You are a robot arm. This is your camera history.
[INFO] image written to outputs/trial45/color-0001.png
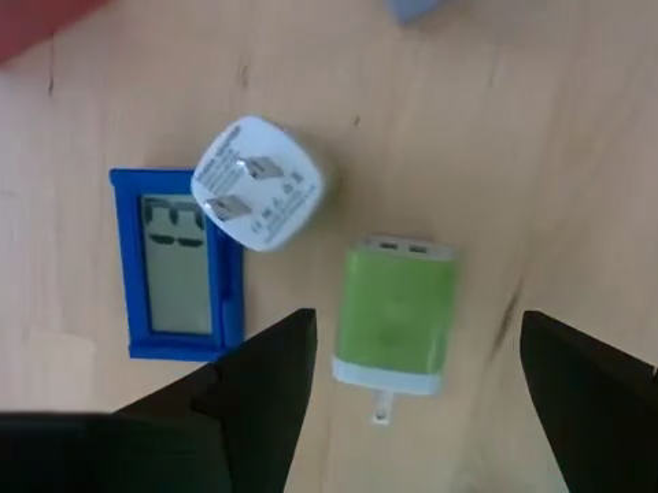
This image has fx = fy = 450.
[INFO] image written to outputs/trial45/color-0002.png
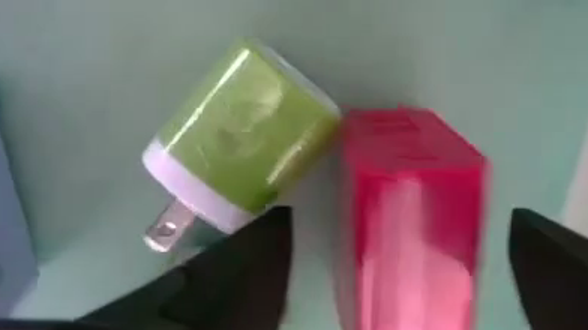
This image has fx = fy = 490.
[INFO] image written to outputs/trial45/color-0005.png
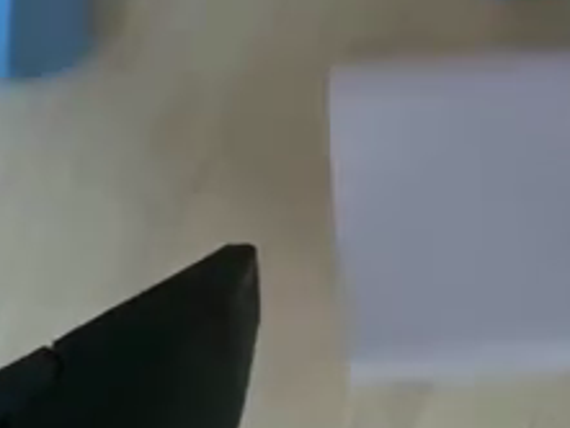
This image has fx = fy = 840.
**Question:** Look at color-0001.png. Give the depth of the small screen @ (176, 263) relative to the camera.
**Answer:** Roughly 14.8 centimeters.

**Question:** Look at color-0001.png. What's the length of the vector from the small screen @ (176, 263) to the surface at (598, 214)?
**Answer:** roughly 13.7 centimeters

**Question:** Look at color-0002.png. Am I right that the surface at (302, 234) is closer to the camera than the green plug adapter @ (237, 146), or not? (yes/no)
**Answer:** no

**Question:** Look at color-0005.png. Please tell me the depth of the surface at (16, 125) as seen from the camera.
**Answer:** The depth is 12.7 centimeters.

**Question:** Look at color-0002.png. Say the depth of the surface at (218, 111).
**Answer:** It's roughly 10.1 centimeters from the lens.

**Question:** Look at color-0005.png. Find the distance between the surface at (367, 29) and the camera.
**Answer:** 12.0 centimeters from the camera.

